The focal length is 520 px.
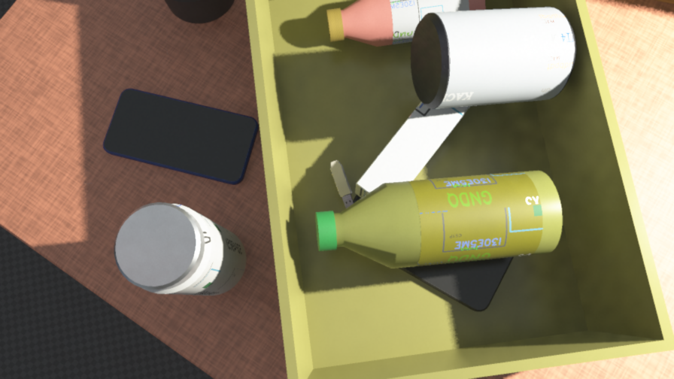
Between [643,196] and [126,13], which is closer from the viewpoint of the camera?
[643,196]

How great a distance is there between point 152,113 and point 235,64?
96 millimetres

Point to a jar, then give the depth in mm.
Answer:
(177,252), 346 mm

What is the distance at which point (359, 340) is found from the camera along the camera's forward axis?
470mm

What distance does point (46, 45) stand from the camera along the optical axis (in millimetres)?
544

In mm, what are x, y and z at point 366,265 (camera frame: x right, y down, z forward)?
(27, 70, 483)

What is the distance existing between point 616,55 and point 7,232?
58.97 inches

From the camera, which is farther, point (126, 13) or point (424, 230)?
point (126, 13)

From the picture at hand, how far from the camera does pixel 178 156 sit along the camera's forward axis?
50.5 centimetres

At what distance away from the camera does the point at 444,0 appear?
0.481 meters

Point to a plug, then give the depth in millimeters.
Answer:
(341, 183), 480 millimeters

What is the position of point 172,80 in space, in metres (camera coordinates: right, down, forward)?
(-0.166, -0.110, 0.531)

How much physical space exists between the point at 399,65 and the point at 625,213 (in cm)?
24.9

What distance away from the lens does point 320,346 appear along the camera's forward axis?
1.540 ft

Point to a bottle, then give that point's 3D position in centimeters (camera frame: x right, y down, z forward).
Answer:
(448, 220), at (8.0, 2.2, 37.8)

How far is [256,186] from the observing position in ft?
1.657

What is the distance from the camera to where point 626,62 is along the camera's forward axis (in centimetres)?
51.9

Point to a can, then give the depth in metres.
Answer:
(491, 56), 0.386 metres

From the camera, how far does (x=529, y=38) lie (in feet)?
1.283

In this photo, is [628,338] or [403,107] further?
[403,107]

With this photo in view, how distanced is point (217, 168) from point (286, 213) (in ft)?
0.373
